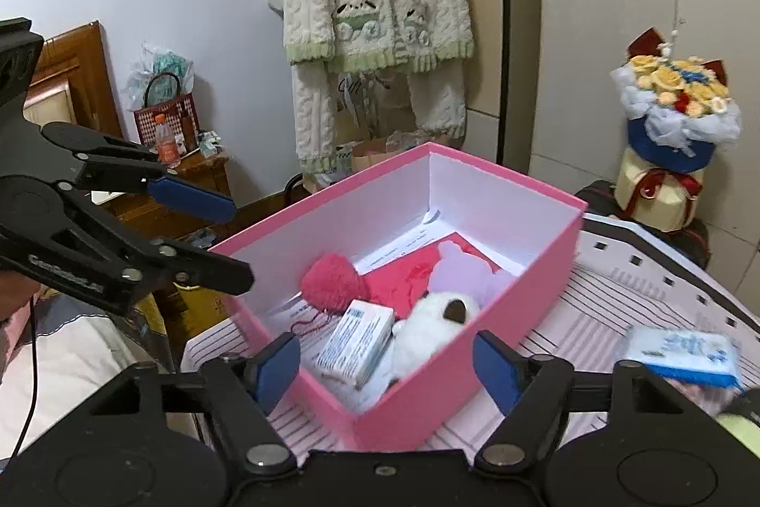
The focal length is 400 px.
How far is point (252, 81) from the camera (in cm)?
144.2
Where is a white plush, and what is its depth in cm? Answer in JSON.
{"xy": [426, 332], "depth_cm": 29.5}
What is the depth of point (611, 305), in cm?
39.0
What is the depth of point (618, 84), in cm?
60.0
